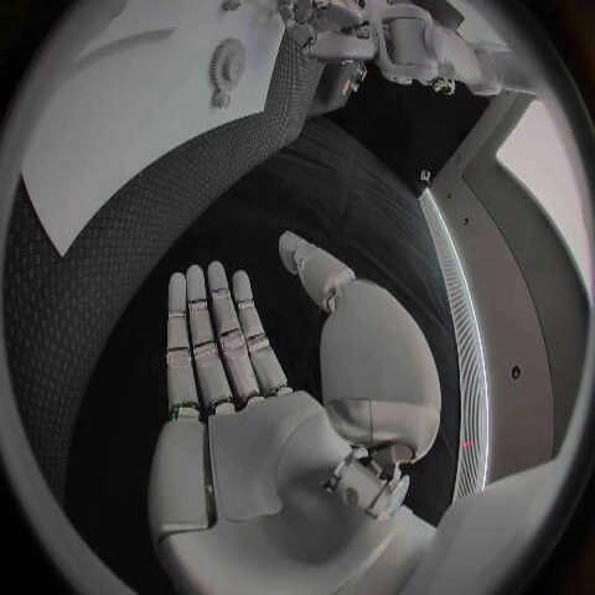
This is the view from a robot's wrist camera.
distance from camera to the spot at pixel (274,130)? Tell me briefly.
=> Depth: 39.1 cm.
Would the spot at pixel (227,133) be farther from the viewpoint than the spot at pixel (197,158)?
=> yep
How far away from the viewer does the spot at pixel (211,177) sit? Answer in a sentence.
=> That's 25.8 cm.
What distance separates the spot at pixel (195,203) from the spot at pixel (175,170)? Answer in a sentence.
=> I get 8.6 cm.
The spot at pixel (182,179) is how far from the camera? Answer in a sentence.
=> It's about 19.1 cm away.
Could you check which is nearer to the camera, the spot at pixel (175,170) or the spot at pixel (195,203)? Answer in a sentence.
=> The spot at pixel (175,170) is nearer.
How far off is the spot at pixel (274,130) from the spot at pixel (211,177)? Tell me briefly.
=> approx 26.6 cm
